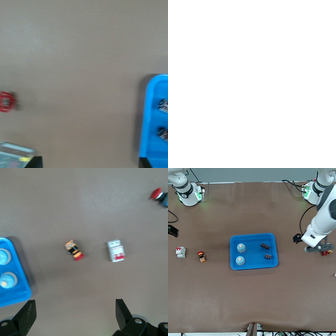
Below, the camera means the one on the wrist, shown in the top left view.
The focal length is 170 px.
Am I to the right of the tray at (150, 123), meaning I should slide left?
Nope.
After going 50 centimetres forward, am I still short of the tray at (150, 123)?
Nope.
